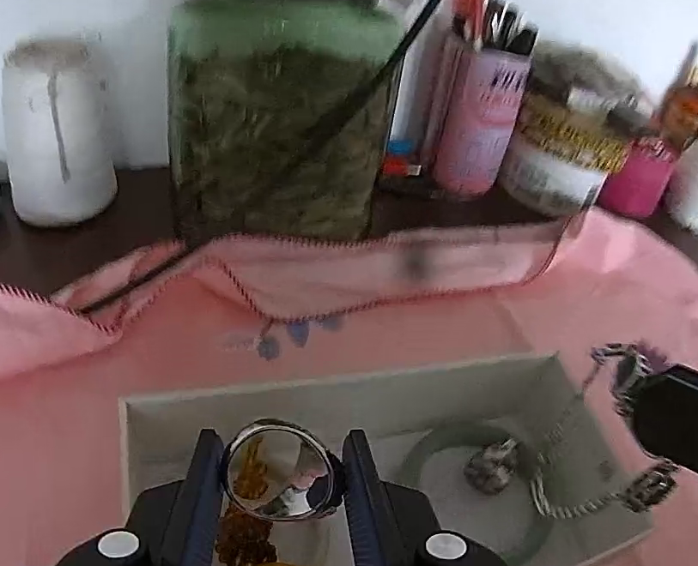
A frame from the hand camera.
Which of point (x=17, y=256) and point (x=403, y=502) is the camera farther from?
Point (x=17, y=256)

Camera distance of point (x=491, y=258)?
32.1 cm

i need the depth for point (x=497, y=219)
39.6 cm

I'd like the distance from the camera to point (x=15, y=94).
24.8 cm

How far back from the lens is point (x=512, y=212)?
40.8 cm

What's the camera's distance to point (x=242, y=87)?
22.8 cm

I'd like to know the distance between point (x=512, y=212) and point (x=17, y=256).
36.1 cm

